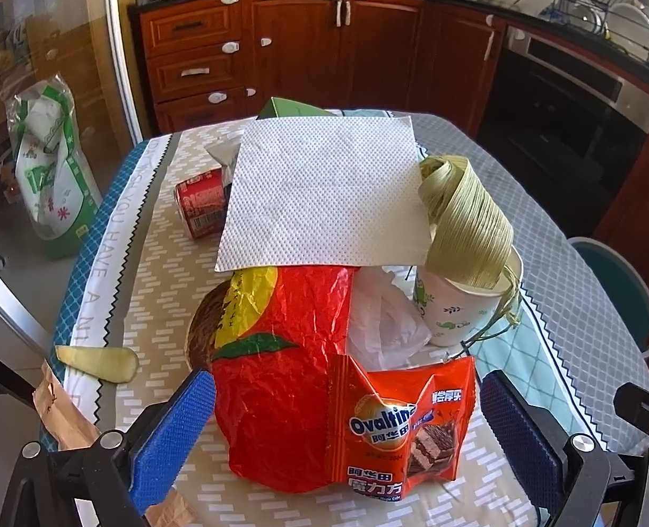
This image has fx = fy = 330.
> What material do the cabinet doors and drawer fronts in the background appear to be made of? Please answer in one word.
Wood.
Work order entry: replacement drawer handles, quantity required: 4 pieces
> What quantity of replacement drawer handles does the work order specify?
The work order specifies 4 pieces.
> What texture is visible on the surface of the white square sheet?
The white sheet has an embossed texture of small, regularly repeated dimples.
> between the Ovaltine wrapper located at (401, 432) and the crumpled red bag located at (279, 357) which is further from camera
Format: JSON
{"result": "crumpled red bag"}
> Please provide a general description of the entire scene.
A cluttered table with a patterned cloth stands in a kitchen, holding packaging, a white sheet, a can and other assorted items. Two gripper fingers with blue pads extend into view from the lower edge. Wooden cabinets and a dark built-in appliance are visible behind the table.
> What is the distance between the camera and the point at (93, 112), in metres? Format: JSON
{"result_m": 0.783}
